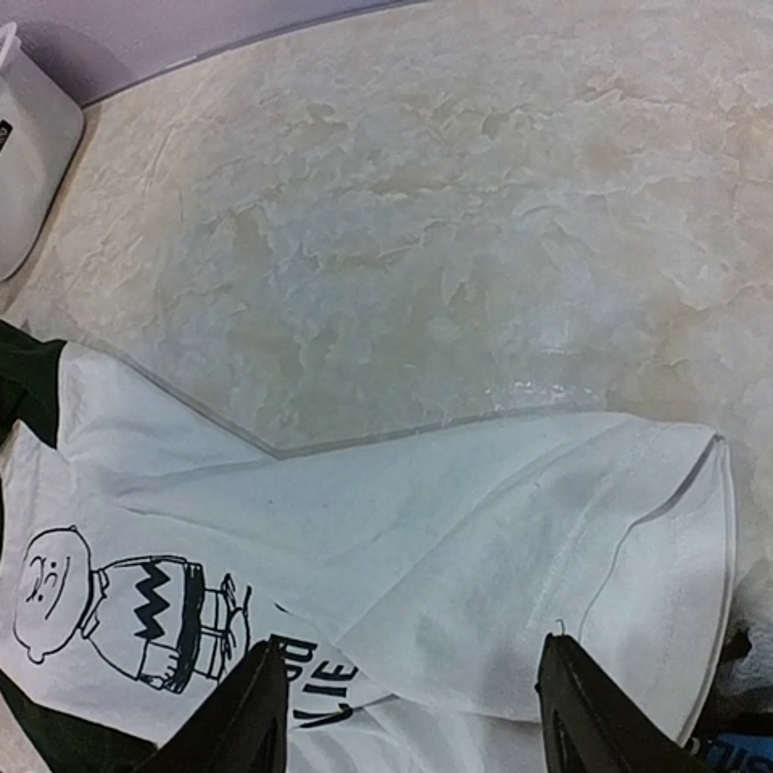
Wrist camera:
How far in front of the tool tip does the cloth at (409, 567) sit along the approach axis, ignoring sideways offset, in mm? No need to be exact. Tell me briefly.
124 millimetres in the pointing direction.
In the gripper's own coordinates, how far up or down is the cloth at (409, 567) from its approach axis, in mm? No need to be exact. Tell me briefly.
Move 92 millimetres down.
